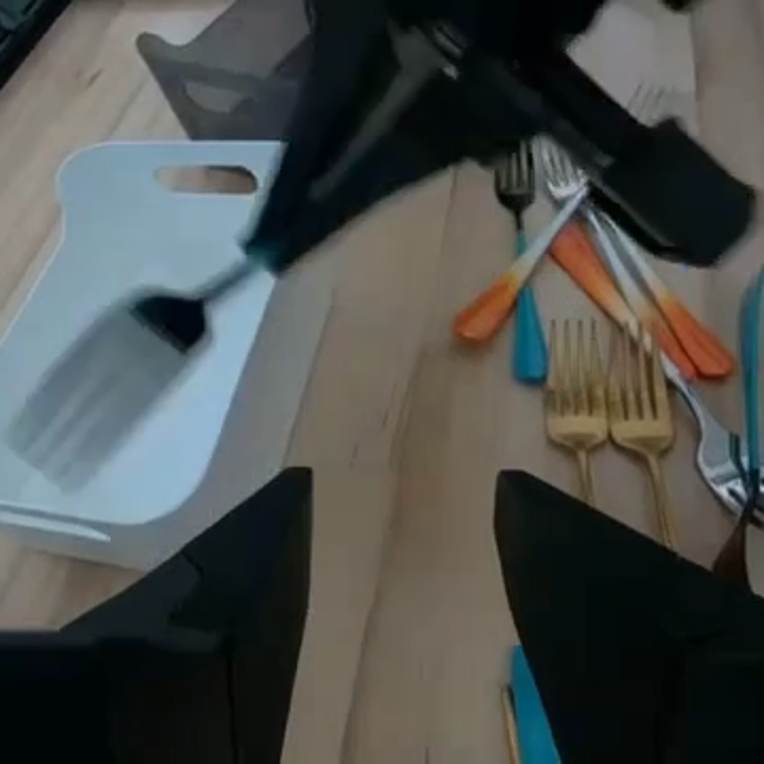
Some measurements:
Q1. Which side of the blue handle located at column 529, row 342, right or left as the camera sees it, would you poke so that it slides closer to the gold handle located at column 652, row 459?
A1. left

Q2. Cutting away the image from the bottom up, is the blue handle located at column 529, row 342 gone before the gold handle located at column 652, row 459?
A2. no

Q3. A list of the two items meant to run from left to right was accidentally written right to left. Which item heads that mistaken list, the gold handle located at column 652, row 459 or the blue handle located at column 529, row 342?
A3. the gold handle

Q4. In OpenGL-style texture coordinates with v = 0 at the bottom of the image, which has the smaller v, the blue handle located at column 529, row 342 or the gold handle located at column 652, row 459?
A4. the gold handle

